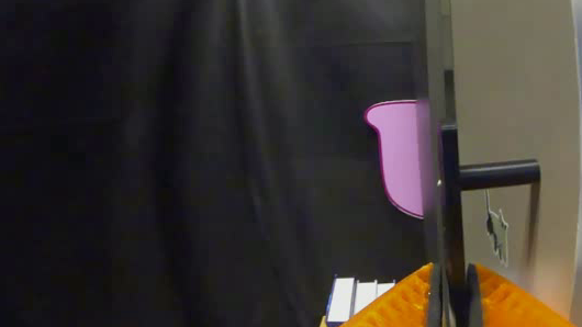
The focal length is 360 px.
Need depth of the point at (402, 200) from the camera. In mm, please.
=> Roughly 728 mm.
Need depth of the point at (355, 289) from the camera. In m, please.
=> Roughly 0.548 m.
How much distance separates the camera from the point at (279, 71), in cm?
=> Roughly 75.8 cm.
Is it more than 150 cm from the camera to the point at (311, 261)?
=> No.
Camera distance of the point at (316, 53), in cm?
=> Roughly 72.8 cm.
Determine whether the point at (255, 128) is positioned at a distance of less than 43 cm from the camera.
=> No.
